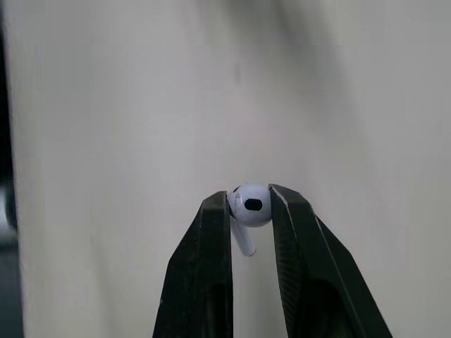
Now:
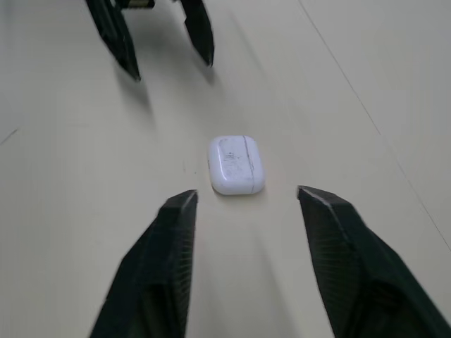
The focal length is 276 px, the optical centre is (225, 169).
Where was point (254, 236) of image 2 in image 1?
[294, 101]
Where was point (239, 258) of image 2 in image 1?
[277, 120]
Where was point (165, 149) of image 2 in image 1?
[205, 12]
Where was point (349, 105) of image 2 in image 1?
out of view
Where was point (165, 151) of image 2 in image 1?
[206, 15]
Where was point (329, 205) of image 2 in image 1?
on the gripper
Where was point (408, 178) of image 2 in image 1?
out of view
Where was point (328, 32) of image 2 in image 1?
out of view
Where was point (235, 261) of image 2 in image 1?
[273, 123]
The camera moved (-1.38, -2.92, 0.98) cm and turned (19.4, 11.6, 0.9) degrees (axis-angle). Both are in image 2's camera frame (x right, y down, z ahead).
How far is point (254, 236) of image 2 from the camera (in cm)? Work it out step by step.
Same point in image 1: (294, 101)
Lens distortion: small
With the camera's turn undone = (294, 101) rotated by (-19.4, -11.6, -0.9) degrees = (235, 196)
Disparity in y = 196 − 236 = -40 px
Pixels from centre = 196 − 169 = 27 px
Depth = (focal length × move down − pixels from centre × move ahead) / disparity = (276 × (-2.92) − 27 × 0.98) / (-40) = (-805.92 − 26.46) / (-40) = -832.38 / (-40) = 20.8 cm
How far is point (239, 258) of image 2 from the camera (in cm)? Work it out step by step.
Same point in image 1: (277, 120)
Lens distortion: small
With the camera's turn undone = (277, 120) rotated by (-19.4, -11.6, -0.9) degrees = (220, 214)
Disparity in y = 214 − 258 = -44 px
Pixels from centre = 214 − 169 = 45 px
Depth = (focal length × move down − pixels from centre × move ahead) / disparity = (276 × (-2.92) − 45 × 0.98) / (-44) = (-805.92 − 44.1) / (-44) = -850.02 / (-44) = 19.3 cm
